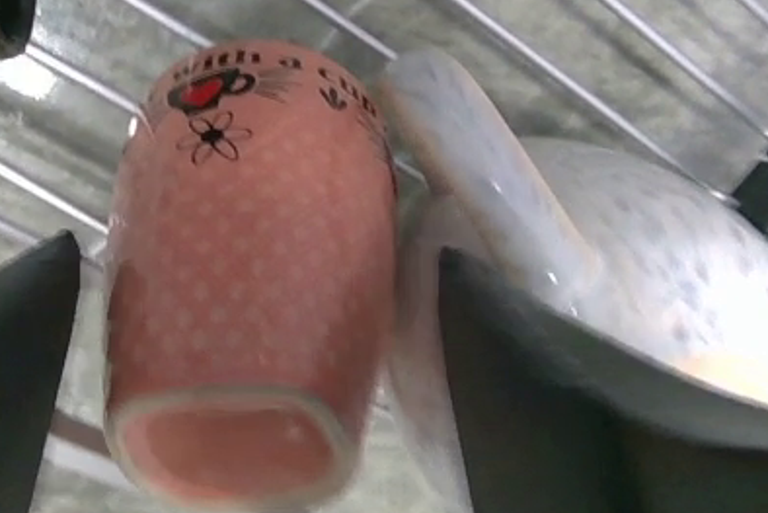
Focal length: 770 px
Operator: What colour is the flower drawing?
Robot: The flower drawing is black.
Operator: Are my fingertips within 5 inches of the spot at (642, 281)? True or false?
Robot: True.
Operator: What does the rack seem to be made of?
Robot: The rack seems to be made of shiny metal wire.
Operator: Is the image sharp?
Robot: No, it's rather soft and slightly blurry.
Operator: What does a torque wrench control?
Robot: It controls how tightly a nut or bolt is turned.
